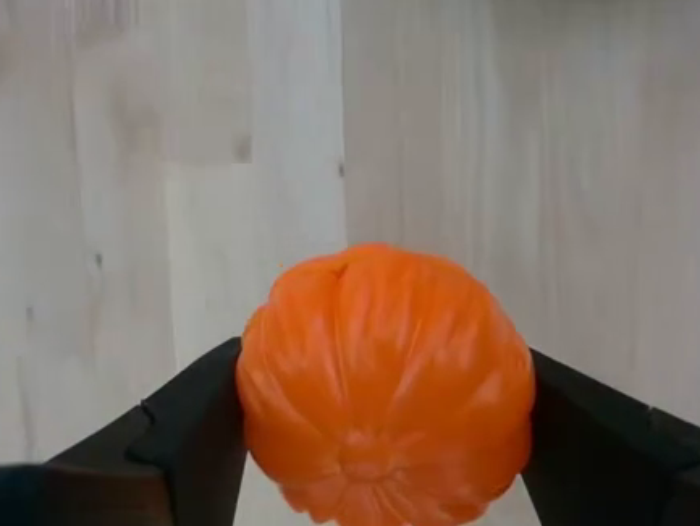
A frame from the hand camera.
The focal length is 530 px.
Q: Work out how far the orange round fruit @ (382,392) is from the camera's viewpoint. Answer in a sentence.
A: Looking through the camera, the orange round fruit @ (382,392) is about 7.1 cm away.
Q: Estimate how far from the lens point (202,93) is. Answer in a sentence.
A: In this image, the depth of point (202,93) is roughly 26.0 cm.
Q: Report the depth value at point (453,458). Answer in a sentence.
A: The distance between the camera and point (453,458) comes out to 7.2 cm.
